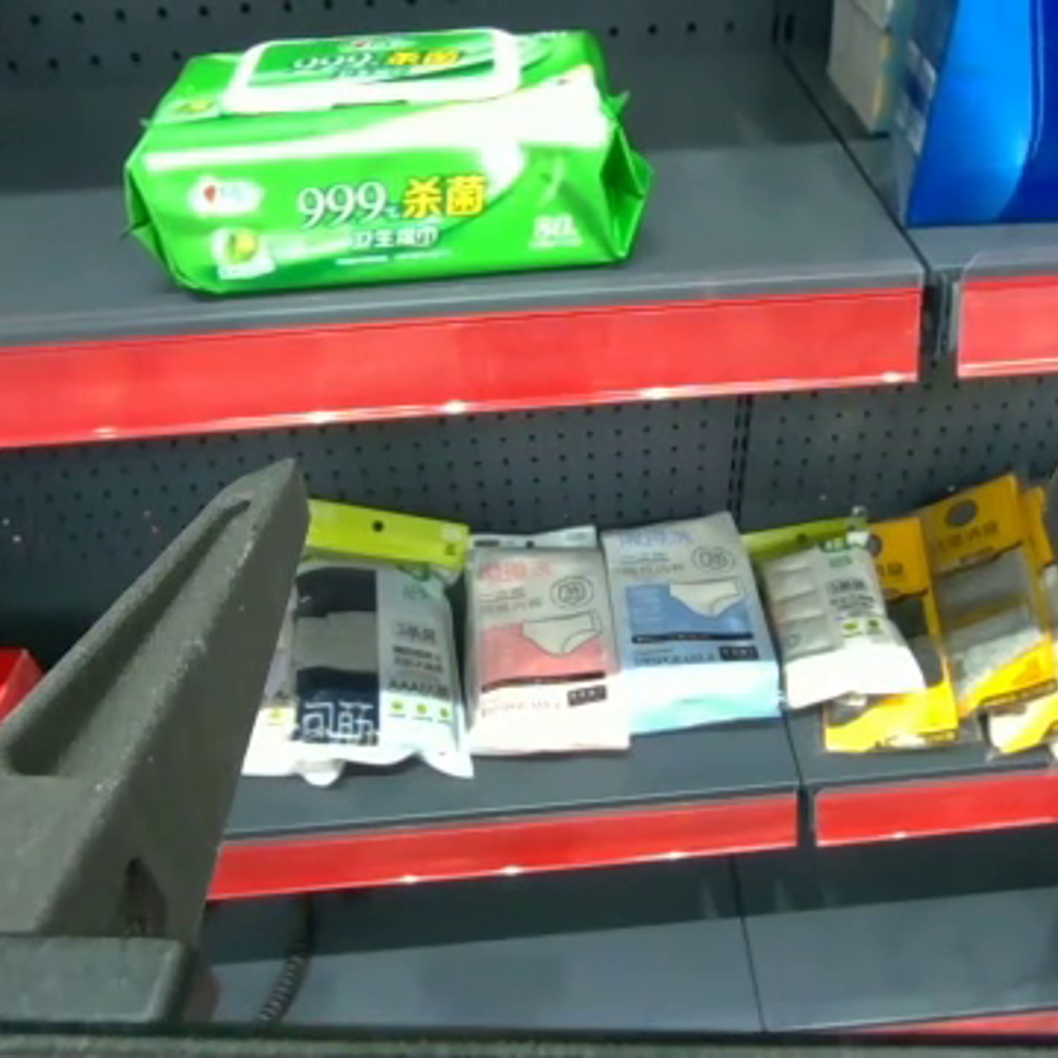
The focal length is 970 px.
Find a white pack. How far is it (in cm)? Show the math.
Position in the image: (545, 659)
Edge pixels: (472, 648), (613, 637)
Span in the image = sqrt((613 - 472)^2 + (648 - 637)^2) = 141 px
Real span: about 11.0 cm
Distance = focal length * real span / span in the image = 970 * 11.0 / 141 = 75.7 cm
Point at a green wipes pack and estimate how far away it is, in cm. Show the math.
Position in the image: (412, 157)
Edge pixels: (129, 177), (624, 139)
Span in the image = sqrt((624 - 129)^2 + (177 - 139)^2) = 496 px
Real span: about 18.6 cm
Distance = focal length * real span / span in the image = 970 * 18.6 / 496 = 36.4 cm
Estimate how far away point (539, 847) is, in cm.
70.1
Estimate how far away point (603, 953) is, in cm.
101.9
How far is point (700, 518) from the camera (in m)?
0.847
